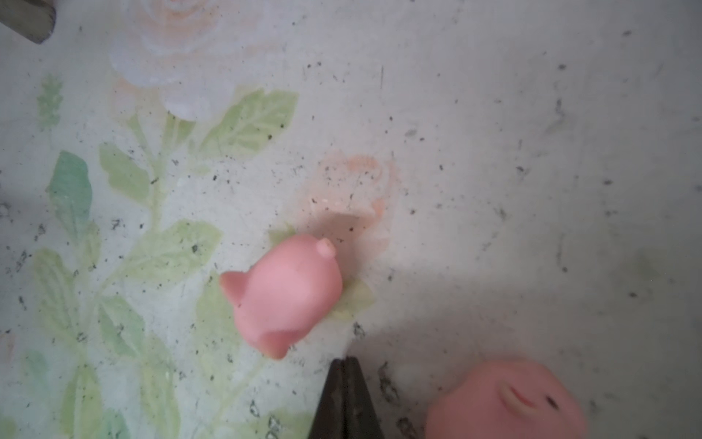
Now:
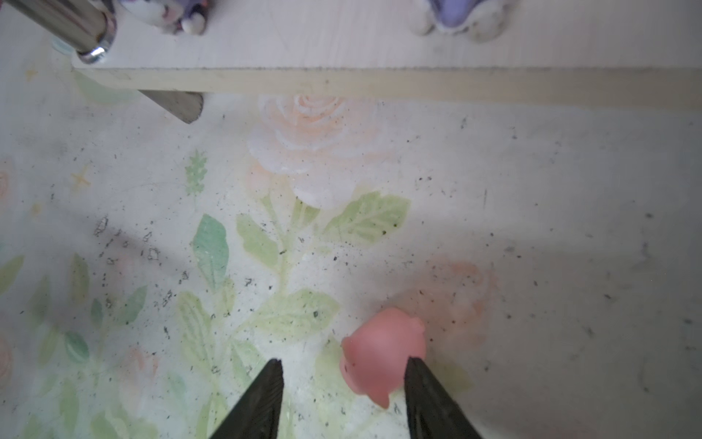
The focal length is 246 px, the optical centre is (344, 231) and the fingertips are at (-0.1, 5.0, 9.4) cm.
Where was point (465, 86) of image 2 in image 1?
out of view
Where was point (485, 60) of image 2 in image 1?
out of view
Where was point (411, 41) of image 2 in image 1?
out of view
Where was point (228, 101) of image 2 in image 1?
[85, 9]
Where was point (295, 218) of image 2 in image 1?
[168, 137]
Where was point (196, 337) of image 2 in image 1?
[57, 301]
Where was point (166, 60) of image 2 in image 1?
out of view
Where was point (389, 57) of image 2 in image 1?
out of view
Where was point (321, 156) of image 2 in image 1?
[195, 57]
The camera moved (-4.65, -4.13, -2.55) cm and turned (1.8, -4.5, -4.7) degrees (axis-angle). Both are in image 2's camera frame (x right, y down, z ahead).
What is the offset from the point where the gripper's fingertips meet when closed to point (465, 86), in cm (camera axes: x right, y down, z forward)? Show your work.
Same point in image 1: out of view, so can't triangulate
Estimated depth ≈ 8.6 cm
Right of the camera ≈ 4.3 cm
Down from the camera ≈ -4.8 cm
From the fingertips = (right, down, depth) - fingertips = (4.3, -4.8, 8.6) - (-0.1, 5.0, 9.4) = (4.4, -9.8, -0.8) cm
Is that point where the fingertips would close? no
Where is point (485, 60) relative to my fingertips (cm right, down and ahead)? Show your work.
Same point in image 1: out of view, so can't triangulate
Estimated depth ≈ 7.9 cm
Right of the camera ≈ 4.6 cm
Down from the camera ≈ -5.2 cm
From the fingertips = (right, down, depth) - fingertips = (4.6, -5.2, 7.9) - (-0.1, 5.0, 9.4) = (4.7, -10.2, -1.5) cm
Is that point where the fingertips would close? no
